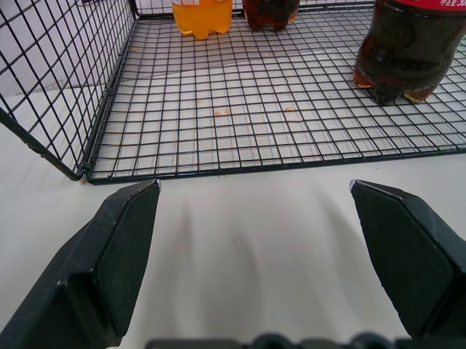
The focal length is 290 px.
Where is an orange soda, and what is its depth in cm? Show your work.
Location: (198, 17)
Opposite edges: (175, 19), (231, 19)
Span in pixels = 231 - 175 = 56 px
Real span ~ 5.6 cm
Depth = focal length * real span / span in pixels = 290 * 5.6 / 56 = 29.0 cm
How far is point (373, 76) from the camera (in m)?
0.205
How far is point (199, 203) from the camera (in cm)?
15.9
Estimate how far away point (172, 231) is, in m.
0.147
